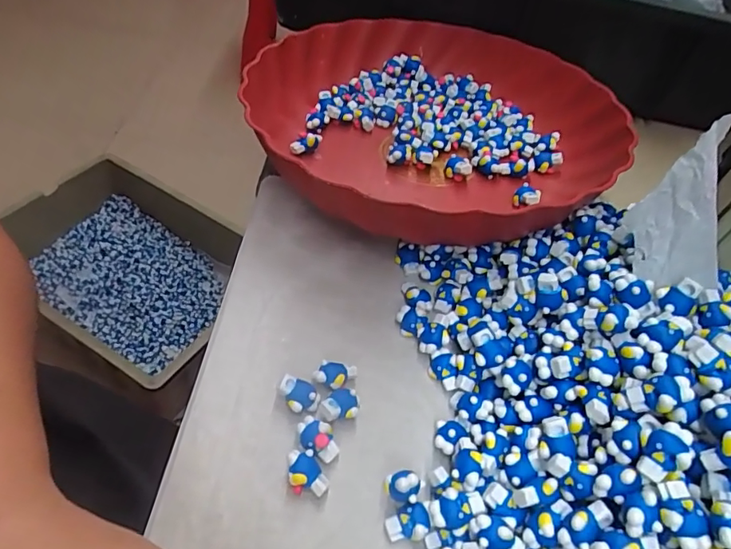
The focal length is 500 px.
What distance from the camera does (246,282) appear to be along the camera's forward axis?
0.29 meters

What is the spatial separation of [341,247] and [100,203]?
1.07 m

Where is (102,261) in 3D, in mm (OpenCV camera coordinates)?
(-579, -29, 1105)

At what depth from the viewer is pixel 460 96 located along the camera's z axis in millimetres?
398

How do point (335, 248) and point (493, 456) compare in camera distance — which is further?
point (335, 248)

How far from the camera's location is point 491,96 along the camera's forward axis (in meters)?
0.40

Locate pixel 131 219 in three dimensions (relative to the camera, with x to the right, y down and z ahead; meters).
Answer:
(-0.554, -0.129, 1.187)

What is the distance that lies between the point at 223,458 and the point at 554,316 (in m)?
0.17

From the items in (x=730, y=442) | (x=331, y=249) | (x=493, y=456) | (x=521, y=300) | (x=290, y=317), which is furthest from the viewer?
(x=331, y=249)

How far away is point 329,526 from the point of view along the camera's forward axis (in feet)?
0.71

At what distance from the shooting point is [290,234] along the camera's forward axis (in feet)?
1.04

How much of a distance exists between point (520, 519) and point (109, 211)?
1220 mm

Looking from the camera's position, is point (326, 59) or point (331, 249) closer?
point (331, 249)

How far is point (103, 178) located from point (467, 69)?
1.02 metres

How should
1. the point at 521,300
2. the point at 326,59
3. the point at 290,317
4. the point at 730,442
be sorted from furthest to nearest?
the point at 326,59 → the point at 290,317 → the point at 521,300 → the point at 730,442

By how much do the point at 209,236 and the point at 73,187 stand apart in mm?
337

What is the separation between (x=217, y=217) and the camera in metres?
1.08

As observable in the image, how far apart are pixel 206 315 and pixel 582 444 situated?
3.222ft

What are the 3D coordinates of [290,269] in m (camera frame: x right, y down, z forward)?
(-0.045, -0.003, 0.299)

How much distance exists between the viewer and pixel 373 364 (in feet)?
0.89

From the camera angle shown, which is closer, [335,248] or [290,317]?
[290,317]

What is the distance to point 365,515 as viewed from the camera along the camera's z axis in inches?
8.64

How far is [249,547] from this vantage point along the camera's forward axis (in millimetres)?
204
